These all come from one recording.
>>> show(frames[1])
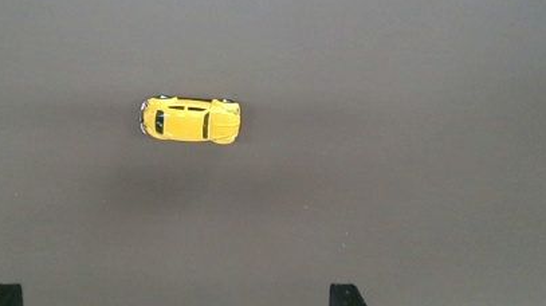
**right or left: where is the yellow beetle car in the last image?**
left

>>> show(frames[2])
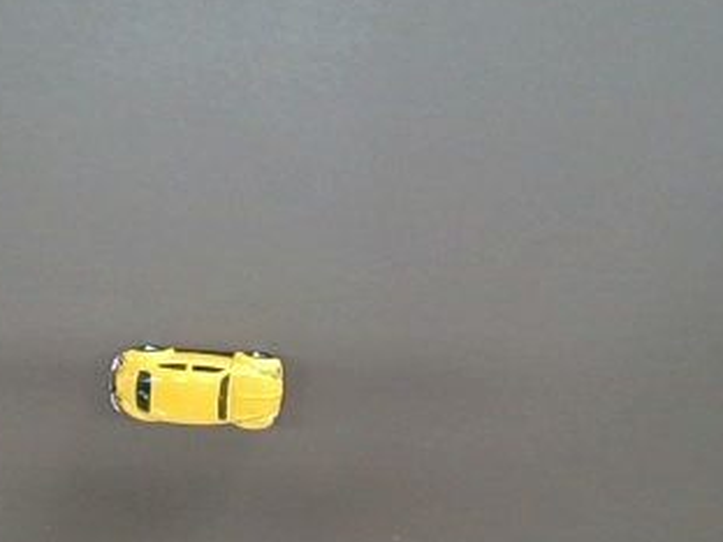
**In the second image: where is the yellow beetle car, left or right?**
left

